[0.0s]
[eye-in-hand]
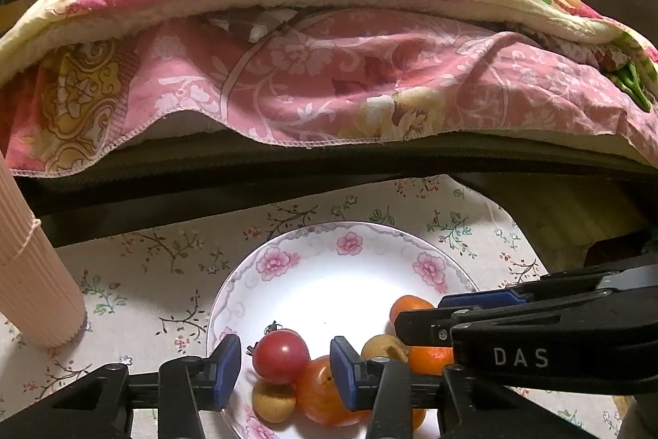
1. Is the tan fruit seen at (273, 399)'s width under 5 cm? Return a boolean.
true
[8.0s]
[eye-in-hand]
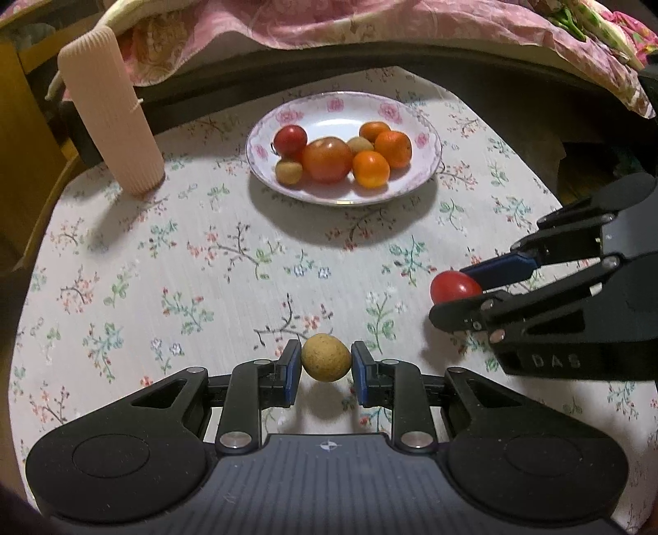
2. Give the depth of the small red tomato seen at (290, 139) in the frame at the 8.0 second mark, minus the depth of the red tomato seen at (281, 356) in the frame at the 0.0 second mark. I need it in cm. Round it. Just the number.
7
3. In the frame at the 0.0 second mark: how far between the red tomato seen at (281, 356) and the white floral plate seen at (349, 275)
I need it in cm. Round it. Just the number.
10
